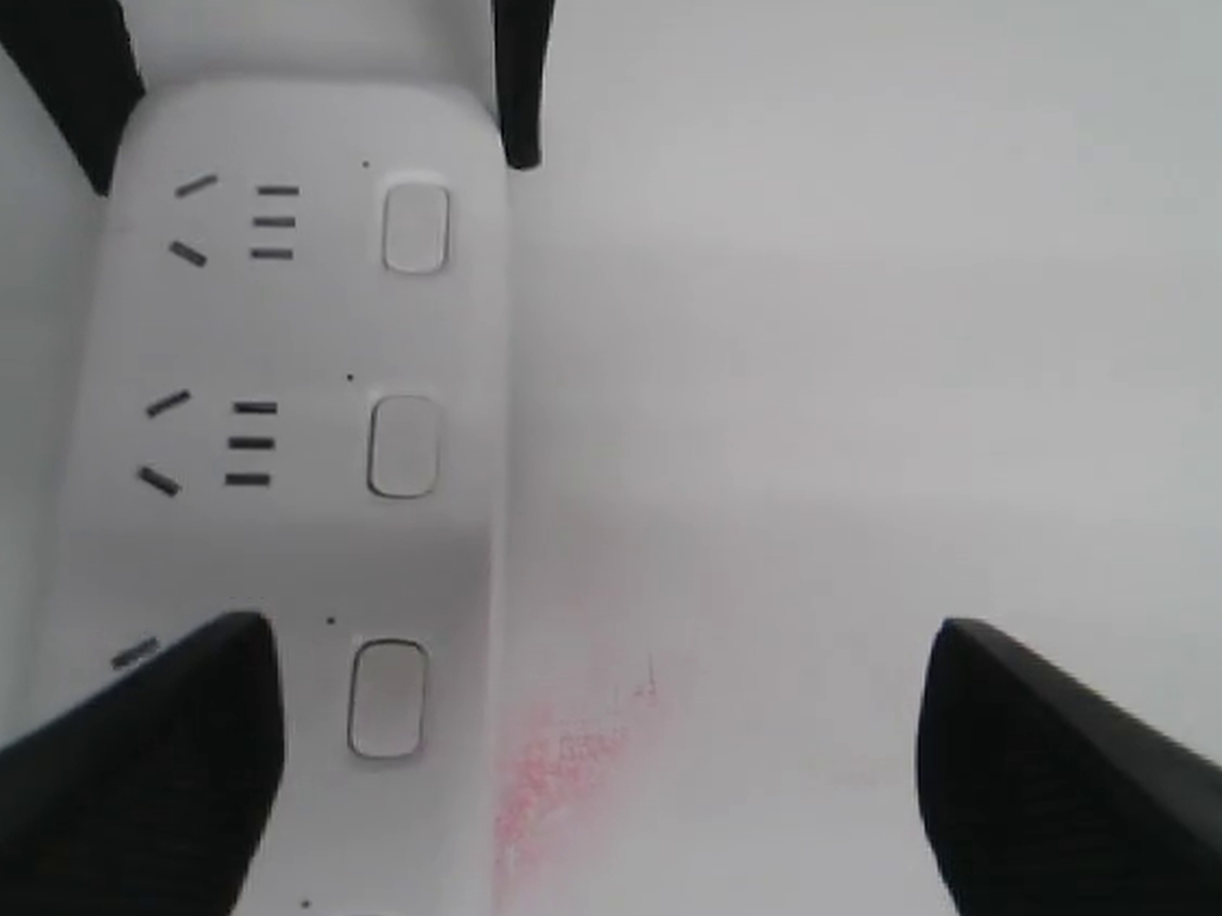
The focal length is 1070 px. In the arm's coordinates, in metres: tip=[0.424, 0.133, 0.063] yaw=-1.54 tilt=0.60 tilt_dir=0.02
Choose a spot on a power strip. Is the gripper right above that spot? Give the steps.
Power strip: at (289, 443)
Going straight down, the gripper lands at: (583, 736)
Gap right in the picture: about -0.052 m
Gap up in the picture: about 0.047 m
Picture right, in the arm's axes = (cos(yaw), sin(yaw)) = (cos(-1.54), sin(-1.54)) = (0.031, -1.000)
Picture up, in the arm's axes = (-sin(yaw), cos(yaw)) = (1.000, 0.031)
Move = gap right * picture right + gap up * picture up = -0.052 * (0.031, -1.000) + 0.047 * (1.000, 0.031) = (0.045, 0.053) m
Target = tip + move = (0.424, 0.133) + (0.045, 0.053) = (0.469, 0.186) m
Length of the move = sqrt(0.045^2 + 0.053^2) = 0.070 m
Lined up (within 0.02 m)? 0.070 >= 0.02, so no
